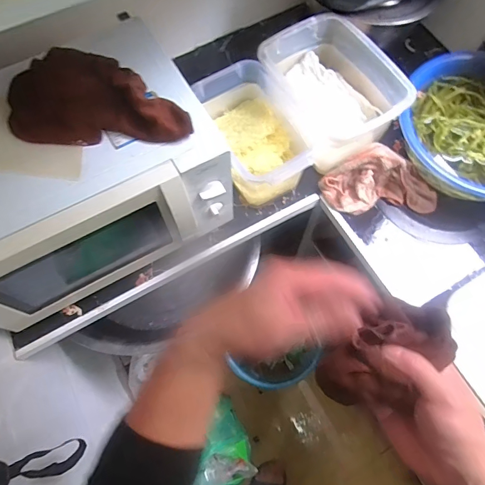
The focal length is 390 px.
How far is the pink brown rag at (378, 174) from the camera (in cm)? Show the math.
Endpoints: (321, 193), (435, 191)
Actual size: about 21.8 cm
Size in pixels = sqrt((435 - 321)^2 + (193 - 191)^2) = 114 px
Depth = focal length * actual size / size in pixels = 390 * 21.8 / 114 = 74.6 cm
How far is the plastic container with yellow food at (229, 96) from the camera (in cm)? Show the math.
Endpoints: (222, 69), (285, 194)
Actual size: about 25.7 cm
Size in pixels = sqrt((285 - 222)^2 + (194 - 69)^2) = 140 px
Depth = focal length * actual size / size in pixels = 390 * 25.7 / 140 = 71.6 cm
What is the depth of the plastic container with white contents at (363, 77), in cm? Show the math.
Endpoints: (301, 21), (375, 142)
Actual size: about 26.8 cm
Size in pixels = sqrt((375 - 301)^2 + (142 - 21)^2) = 142 px
Depth = focal length * actual size / size in pixels = 390 * 26.8 / 142 = 73.6 cm
